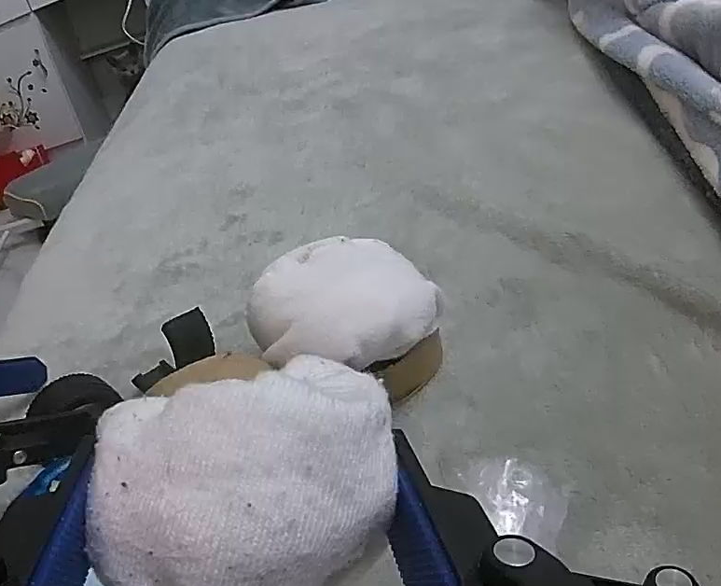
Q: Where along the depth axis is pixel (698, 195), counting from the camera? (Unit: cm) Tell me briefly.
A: The scene depth at pixel (698, 195) is 31.3 cm.
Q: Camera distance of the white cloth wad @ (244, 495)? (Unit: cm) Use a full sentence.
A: The white cloth wad @ (244, 495) is at a depth of 8.7 cm.
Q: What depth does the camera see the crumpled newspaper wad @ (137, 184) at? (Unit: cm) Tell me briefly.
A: I don't see a crumpled newspaper wad.
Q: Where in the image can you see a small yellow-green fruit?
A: I don't see any small yellow-green fruit in this image.
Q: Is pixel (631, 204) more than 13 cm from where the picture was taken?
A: yes
